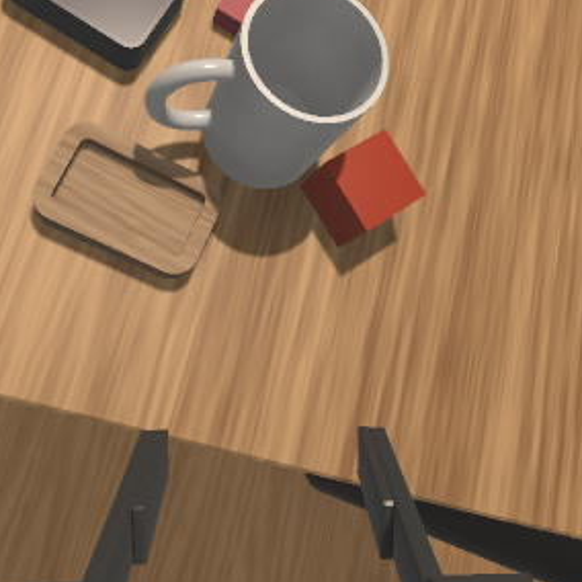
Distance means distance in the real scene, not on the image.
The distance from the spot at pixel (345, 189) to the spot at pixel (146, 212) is 4.1 in.
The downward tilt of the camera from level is 71°.
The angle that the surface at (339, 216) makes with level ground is 90°.
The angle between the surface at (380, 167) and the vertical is 90°.
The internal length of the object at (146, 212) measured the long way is 2.7 in.
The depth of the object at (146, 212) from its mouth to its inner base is 0.3 in.
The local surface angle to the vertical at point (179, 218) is 89°.
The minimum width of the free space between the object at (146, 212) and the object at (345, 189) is 2.0 in.
